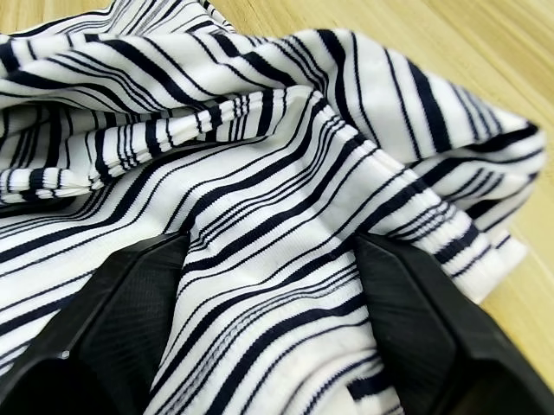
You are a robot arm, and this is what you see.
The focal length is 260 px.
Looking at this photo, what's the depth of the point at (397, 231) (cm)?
7.9
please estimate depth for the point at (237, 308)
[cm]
7.9
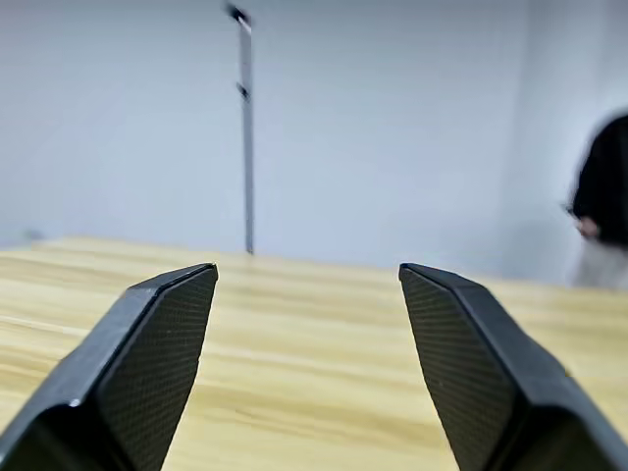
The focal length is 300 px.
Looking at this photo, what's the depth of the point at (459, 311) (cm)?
6.4
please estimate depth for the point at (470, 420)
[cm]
6.2
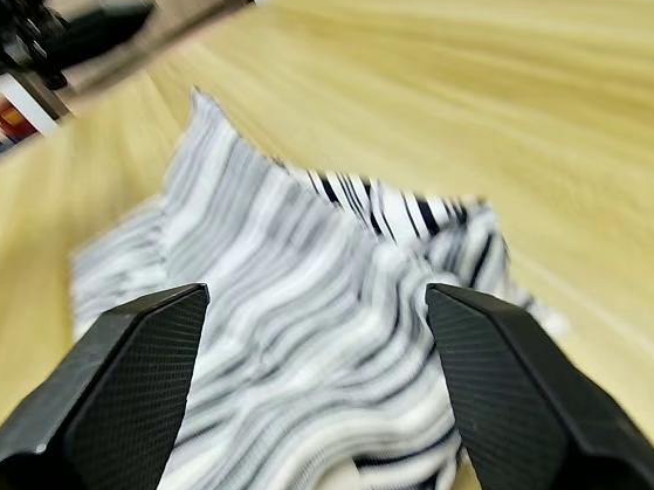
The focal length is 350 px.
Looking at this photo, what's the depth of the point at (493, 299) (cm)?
7.9
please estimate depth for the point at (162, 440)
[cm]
7.2
